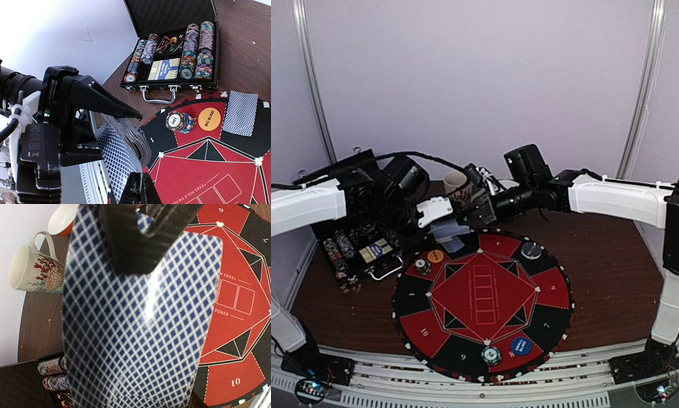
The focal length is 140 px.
**Verify: the spot at pixel (30,260) has smaller depth from the camera than the small bowl at (63,218).**
yes

**Is the gap between the camera and the top card at (140,331) smaller than 0.11 metres?**
yes

**For this image, determine the depth of the patterned mug at (36,267). Use m.**
0.208

**What distance separates the spot at pixel (227,250) from the camera? Use m.**
0.222

**Estimate, in the real 3D scene, the distance from the spot at pixel (227,250) to the spot at pixel (30,260). Use m.**
0.364

**Of the two, the spot at pixel (17,336) and the spot at pixel (236,344), which is closest to the camera?**
spot at pixel (236,344)

**Where along the depth axis is the spot at pixel (64,386), counting from the camera? Use m.**
0.261

